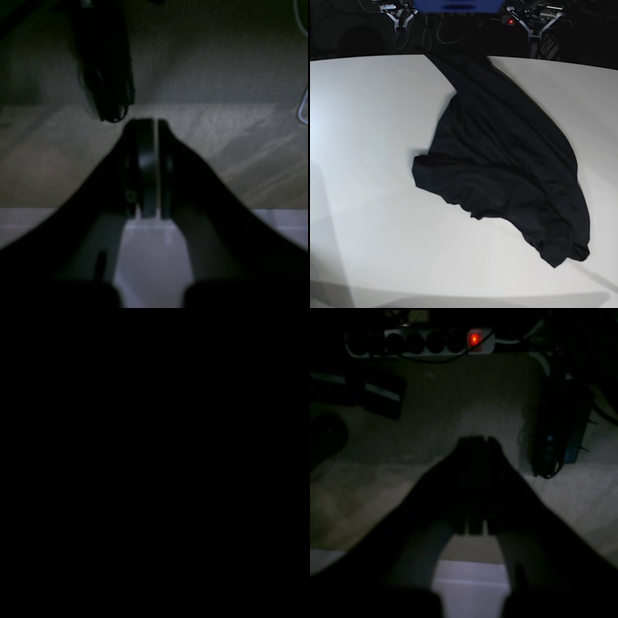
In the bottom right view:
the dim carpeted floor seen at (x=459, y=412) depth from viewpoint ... 635 mm.
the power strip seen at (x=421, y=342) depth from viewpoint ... 451 mm.
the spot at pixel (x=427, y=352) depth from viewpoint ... 461 mm.
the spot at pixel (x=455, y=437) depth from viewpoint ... 683 mm.
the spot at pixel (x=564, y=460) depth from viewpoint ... 639 mm.
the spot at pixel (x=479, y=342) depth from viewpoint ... 439 mm.
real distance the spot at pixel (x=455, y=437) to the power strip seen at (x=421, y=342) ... 285 mm.
